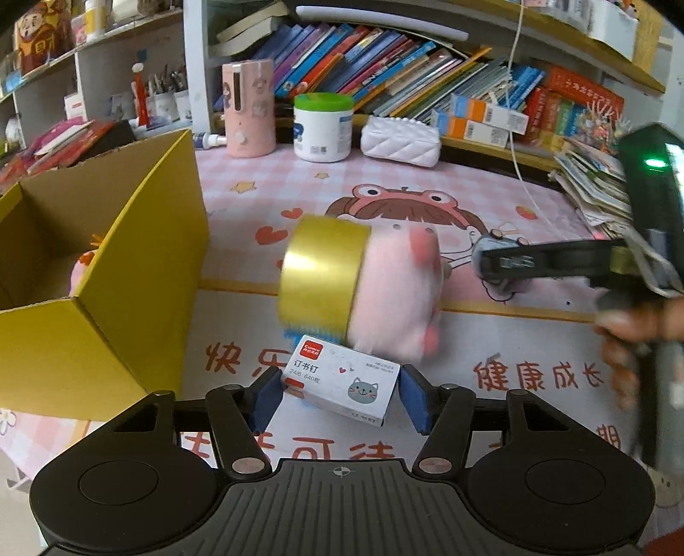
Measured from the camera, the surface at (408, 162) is 46.6 centimetres away.
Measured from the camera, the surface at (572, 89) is 43.7 centimetres away.
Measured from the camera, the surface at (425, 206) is 38.8 centimetres away.
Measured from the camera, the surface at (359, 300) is 17.3 centimetres away.
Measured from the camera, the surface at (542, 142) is 55.7 centimetres away.
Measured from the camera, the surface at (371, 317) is 17.2 centimetres away.
